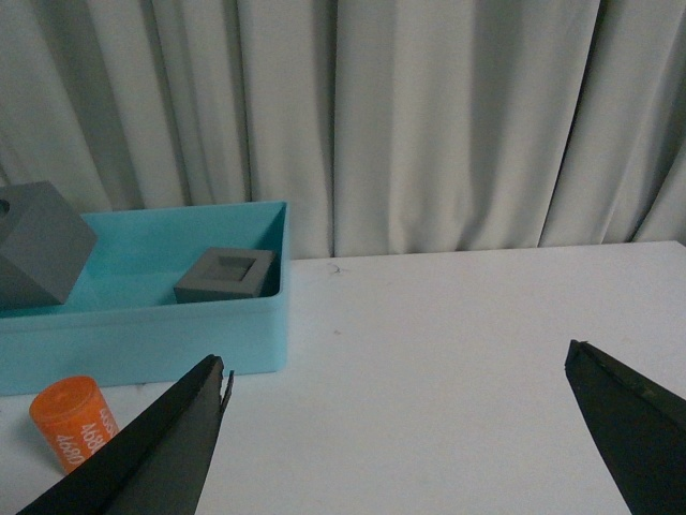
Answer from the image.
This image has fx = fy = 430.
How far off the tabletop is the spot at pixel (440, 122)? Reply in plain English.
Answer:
It's 19.9 centimeters up.
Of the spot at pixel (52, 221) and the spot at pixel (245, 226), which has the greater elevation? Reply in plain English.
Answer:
It's the spot at pixel (52, 221).
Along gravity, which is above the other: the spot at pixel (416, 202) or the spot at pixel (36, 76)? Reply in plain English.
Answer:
The spot at pixel (36, 76) is higher.
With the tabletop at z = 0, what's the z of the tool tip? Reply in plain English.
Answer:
The drop is 26.6 centimeters.
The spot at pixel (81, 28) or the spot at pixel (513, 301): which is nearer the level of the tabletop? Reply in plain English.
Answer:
It's the spot at pixel (513, 301).
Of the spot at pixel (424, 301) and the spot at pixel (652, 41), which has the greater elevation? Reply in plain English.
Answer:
It's the spot at pixel (652, 41).
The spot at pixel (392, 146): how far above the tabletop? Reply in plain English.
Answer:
Its height is 17.4 centimeters.
